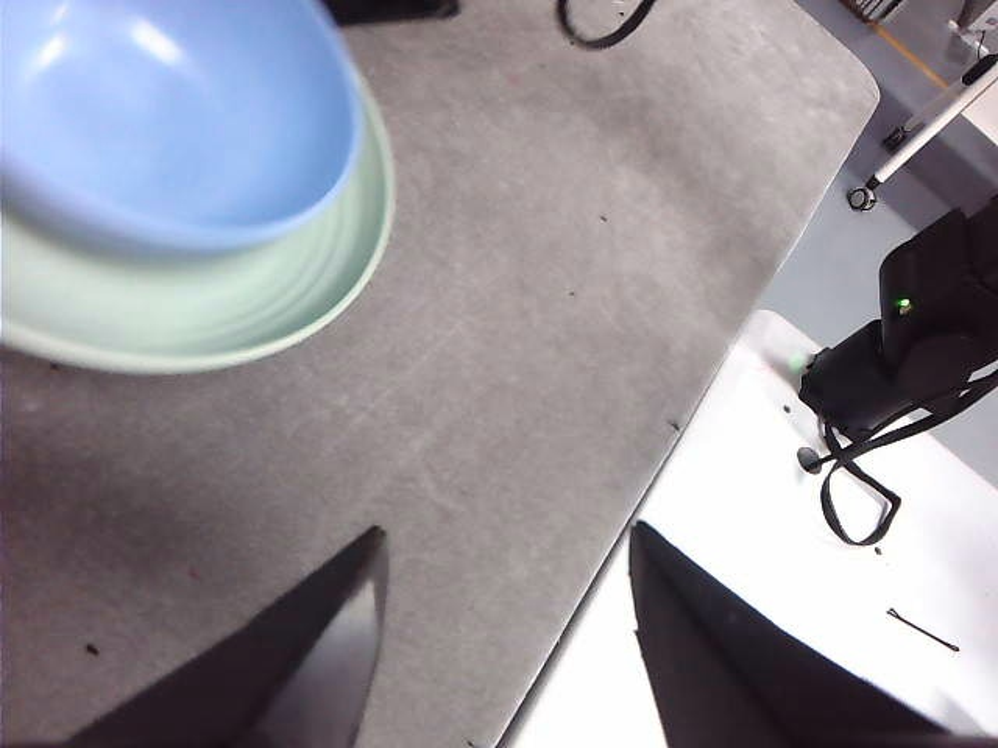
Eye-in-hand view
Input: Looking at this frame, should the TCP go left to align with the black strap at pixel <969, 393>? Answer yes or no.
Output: No
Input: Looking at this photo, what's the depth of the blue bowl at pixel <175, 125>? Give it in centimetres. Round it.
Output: 31
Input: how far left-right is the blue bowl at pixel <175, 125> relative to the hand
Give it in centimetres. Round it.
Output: 15 left
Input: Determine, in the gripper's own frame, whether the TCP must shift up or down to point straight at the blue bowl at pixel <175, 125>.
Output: up
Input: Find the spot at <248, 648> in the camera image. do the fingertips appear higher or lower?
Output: Higher
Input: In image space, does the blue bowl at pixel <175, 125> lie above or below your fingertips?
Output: Above
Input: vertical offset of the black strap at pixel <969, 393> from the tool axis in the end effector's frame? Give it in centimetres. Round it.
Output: 8 down
